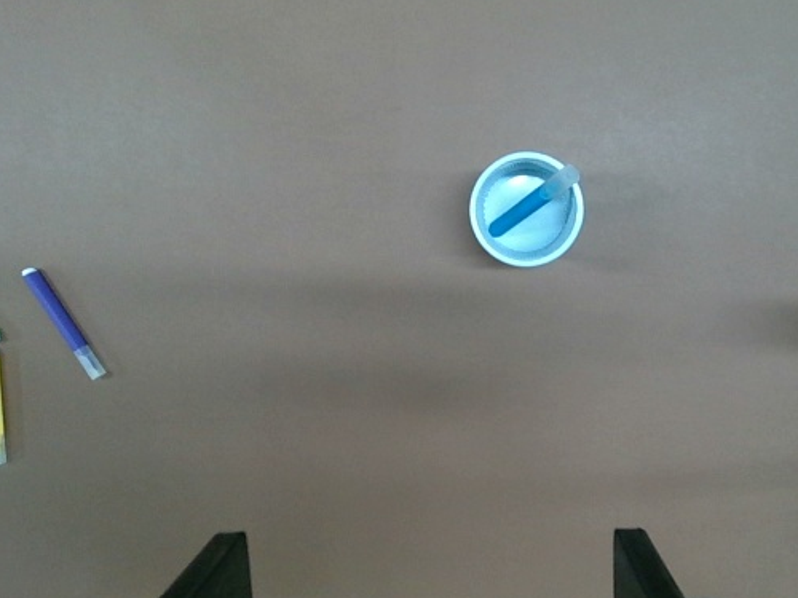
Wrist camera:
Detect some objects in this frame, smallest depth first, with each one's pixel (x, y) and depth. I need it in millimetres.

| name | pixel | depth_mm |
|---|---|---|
| light blue marker | [567, 177] | 467 |
| light blue marker | [35, 279] | 627 |

